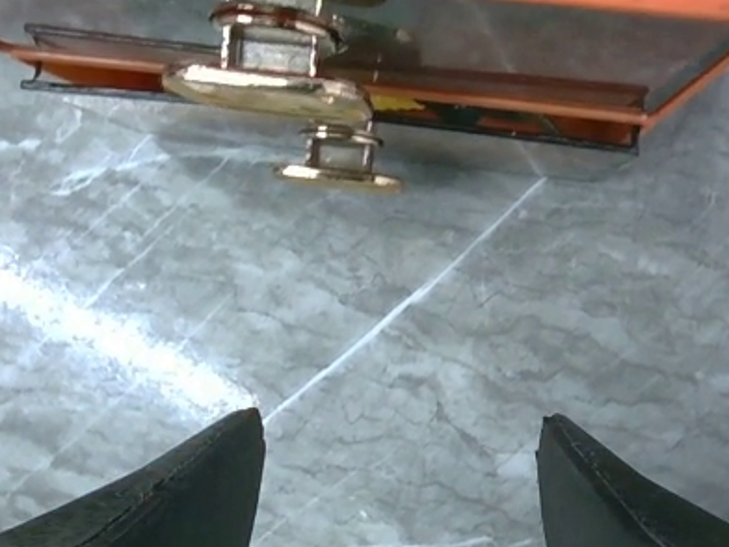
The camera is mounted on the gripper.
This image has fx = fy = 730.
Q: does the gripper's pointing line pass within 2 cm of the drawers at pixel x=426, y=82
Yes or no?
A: No.
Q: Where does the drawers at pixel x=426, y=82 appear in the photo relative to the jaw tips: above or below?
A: Above.
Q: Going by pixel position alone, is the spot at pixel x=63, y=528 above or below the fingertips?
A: Below.
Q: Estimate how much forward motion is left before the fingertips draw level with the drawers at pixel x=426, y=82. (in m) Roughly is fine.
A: 0.07 m.
